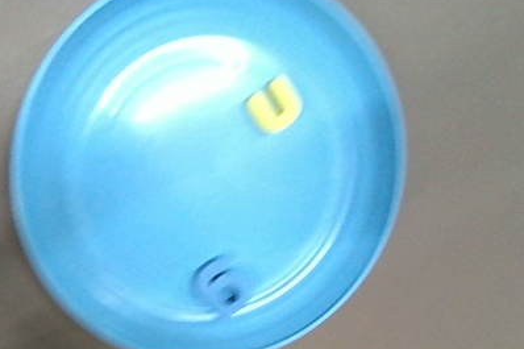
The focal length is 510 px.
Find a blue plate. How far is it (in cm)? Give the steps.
Location: (207, 174)
Edges: (63, 307), (352, 18)
Size in pixels = sqrt((352 - 63)**2 + (307 - 18)**2) = 409 px
Physical size ~ 19.8 cm
Distance = focal length * physical size / size in pixels = 510 * 19.8 / 409 = 24.7 cm
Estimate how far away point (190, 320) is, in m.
0.282
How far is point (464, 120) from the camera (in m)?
0.298
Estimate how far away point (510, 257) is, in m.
0.327
